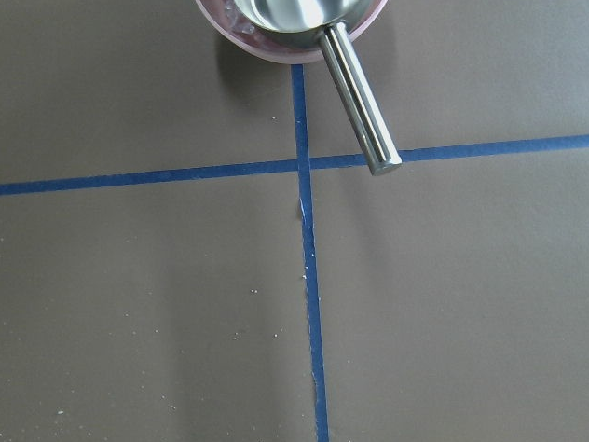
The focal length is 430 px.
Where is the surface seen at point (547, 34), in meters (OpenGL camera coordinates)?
(0.206, 0.152, -0.348)

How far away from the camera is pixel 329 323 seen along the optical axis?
1.193 ft

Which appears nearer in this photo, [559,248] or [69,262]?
[559,248]

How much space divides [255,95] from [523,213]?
242 millimetres

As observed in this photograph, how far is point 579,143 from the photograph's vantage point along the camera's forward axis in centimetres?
34.8

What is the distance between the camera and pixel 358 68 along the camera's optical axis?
0.256m

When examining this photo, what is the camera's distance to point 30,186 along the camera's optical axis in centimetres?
38.0

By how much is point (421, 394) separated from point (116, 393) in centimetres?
26.3

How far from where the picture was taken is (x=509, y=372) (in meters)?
0.354

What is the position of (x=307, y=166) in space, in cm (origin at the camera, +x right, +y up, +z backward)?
(1.1, 4.6, -36.3)

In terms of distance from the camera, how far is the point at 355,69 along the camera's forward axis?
255 mm

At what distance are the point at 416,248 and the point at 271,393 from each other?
0.173 metres

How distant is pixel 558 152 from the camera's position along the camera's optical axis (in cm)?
34.9

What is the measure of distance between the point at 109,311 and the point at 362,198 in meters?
0.240

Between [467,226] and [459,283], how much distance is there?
4.8 cm

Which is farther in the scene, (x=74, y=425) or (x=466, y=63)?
(x=74, y=425)

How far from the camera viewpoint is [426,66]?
0.355m

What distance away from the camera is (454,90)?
0.354 metres

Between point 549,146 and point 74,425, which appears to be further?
point 74,425

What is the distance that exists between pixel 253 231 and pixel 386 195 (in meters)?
0.116

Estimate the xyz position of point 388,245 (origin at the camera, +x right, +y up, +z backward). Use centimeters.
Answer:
(7.8, -2.1, -35.9)
